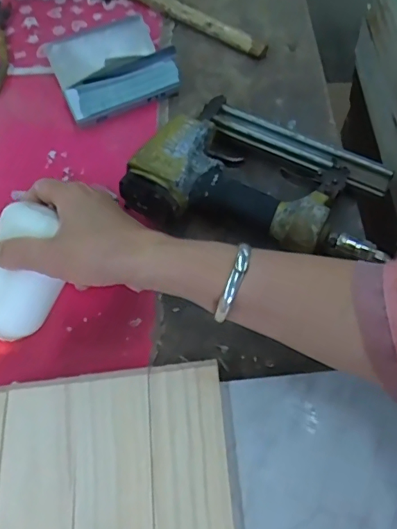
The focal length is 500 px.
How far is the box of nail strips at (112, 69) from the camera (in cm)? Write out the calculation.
Opposite edges: (59, 86), (174, 48)
Real span ≈ 14.6 cm
Span in pixels = √((174 - 59)² + (86 - 48)²) = 121 px
Depth = focal length × real span / span in pixels = 500 × 14.6 / 121 = 60.3 cm
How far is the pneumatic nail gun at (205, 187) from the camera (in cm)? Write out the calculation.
Opposite edges: (125, 204), (389, 256)
Real span ≈ 26.9 cm
Span in pixels = √((389 - 125)² + (256 - 204)²) = 269 px
Depth = focal length × real span / span in pixels = 500 × 26.9 / 269 = 50.0 cm
